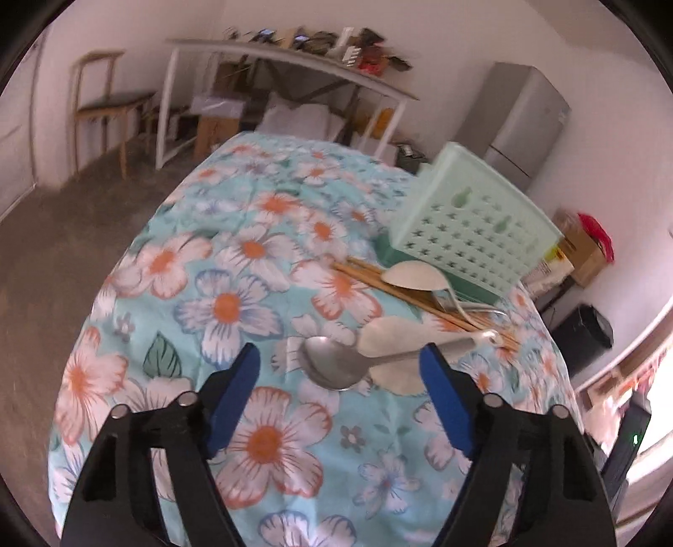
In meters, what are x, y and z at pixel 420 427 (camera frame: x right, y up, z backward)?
(0.056, -0.097, -0.148)

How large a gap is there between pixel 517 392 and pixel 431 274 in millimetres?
165

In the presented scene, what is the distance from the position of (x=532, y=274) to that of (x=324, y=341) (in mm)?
1603

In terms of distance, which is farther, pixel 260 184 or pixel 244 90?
pixel 244 90

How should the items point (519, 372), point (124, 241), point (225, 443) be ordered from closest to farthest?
point (225, 443)
point (519, 372)
point (124, 241)

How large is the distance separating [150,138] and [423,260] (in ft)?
5.66

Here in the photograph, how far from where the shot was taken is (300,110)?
1276 millimetres

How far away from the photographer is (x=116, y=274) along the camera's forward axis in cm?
14.2

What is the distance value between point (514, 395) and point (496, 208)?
18.9 centimetres

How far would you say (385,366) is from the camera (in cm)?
17.3

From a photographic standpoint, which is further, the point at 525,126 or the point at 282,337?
the point at 525,126

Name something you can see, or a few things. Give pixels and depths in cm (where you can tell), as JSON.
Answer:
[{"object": "long white table", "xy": [295, 55]}, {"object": "wooden chair", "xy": [109, 101]}, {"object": "white rice paddle", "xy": [396, 336], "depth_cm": 19.5}, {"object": "metal spoon", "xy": [337, 367], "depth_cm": 15.7}]

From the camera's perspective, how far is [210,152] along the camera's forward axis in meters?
1.14

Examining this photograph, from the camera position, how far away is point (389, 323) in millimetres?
200

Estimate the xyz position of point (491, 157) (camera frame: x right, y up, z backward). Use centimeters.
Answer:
(120.9, 97.7, -157.8)

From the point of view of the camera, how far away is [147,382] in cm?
10.4

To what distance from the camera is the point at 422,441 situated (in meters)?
0.14

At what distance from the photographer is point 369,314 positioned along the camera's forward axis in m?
0.20
